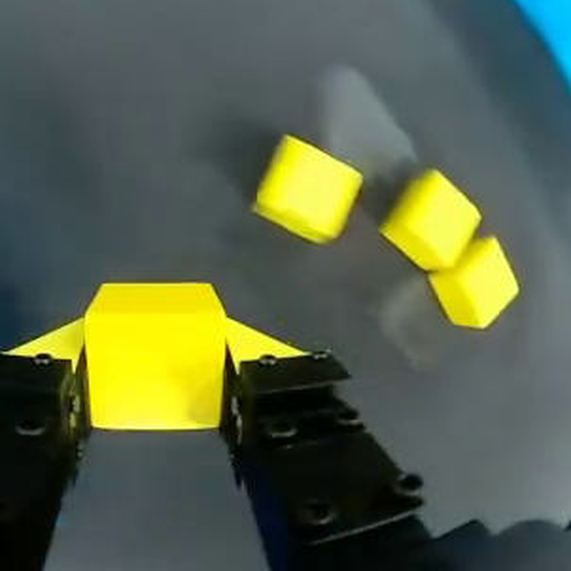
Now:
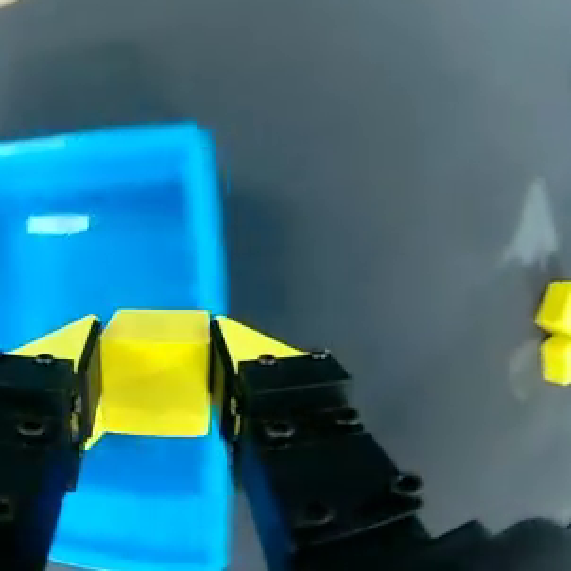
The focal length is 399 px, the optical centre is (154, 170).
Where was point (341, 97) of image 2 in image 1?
[32, 69]
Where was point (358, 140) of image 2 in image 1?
[52, 106]
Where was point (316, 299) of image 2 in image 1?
[37, 291]
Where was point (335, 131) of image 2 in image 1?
[27, 106]
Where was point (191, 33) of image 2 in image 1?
out of view
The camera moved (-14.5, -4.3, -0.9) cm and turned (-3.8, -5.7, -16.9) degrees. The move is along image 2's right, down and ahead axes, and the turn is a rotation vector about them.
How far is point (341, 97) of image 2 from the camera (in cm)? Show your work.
Same point in image 1: (32, 69)
Lens distortion: too large to triangulate
Depth ≈ 22.9 cm
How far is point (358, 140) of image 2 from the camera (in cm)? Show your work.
Same point in image 1: (52, 106)
Lens distortion: too large to triangulate
Depth ≈ 22.1 cm
